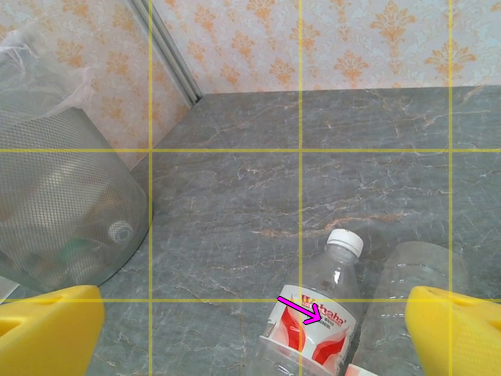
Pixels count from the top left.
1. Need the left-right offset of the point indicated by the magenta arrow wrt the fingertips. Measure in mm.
Best guess: 48 millimeters to the right.
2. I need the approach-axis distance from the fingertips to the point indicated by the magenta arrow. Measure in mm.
About 92 millimeters.
